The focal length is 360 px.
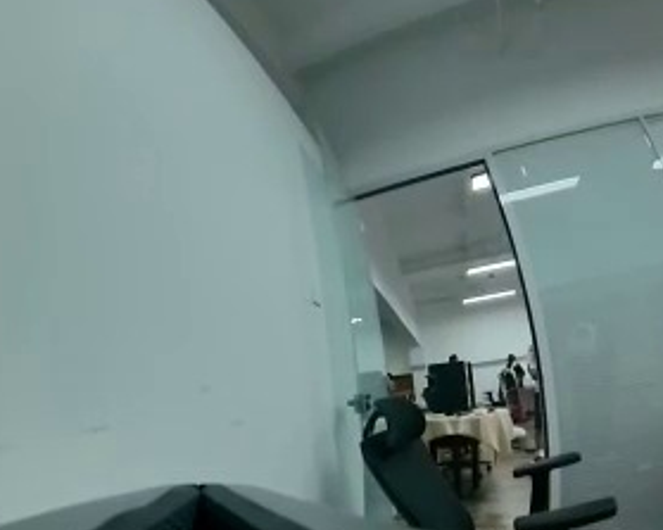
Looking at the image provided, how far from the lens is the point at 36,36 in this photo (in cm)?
42.3

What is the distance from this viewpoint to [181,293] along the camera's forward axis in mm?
638

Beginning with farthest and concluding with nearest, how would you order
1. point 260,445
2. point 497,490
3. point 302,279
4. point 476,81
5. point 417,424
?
point 497,490 → point 476,81 → point 302,279 → point 417,424 → point 260,445

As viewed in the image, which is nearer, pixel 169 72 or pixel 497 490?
pixel 169 72

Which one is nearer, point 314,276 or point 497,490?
point 314,276

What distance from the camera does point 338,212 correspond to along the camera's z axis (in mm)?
1844

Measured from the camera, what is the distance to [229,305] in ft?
2.599

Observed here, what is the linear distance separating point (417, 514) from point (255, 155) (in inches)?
46.23

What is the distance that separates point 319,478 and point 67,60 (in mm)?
1305

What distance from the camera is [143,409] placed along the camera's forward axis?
472mm

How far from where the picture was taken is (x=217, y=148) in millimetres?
930

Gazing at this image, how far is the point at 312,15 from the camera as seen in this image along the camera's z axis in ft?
7.344

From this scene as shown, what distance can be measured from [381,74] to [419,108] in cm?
38.6

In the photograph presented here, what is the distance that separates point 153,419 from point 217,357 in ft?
0.741

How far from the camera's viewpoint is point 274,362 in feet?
3.114

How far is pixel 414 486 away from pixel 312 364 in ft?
1.635

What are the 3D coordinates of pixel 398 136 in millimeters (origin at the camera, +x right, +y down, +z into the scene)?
(447, -818, 2400)

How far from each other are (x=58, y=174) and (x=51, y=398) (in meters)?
0.331

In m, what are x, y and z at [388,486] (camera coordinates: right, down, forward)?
(0.183, 0.569, 0.883)

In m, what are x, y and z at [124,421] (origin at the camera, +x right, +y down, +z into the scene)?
(-0.291, 0.232, 0.430)

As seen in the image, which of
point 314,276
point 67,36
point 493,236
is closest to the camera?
point 67,36

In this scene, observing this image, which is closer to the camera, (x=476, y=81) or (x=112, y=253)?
(x=112, y=253)

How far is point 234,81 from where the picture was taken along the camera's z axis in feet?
3.877
